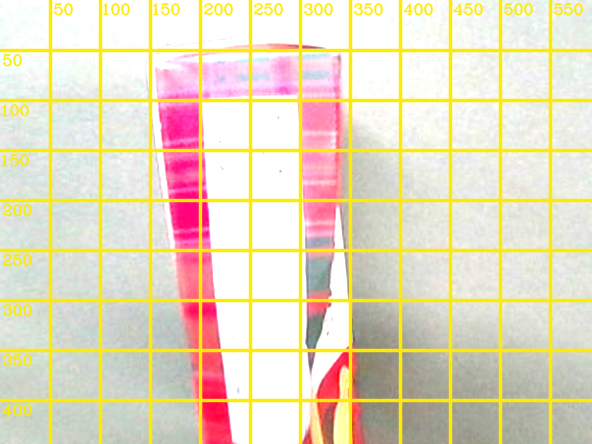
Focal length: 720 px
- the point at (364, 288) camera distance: 0.257 m
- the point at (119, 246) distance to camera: 0.257 m
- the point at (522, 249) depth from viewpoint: 0.255 m
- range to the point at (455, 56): 0.251 m
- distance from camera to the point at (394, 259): 0.256 m
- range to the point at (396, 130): 0.253 m
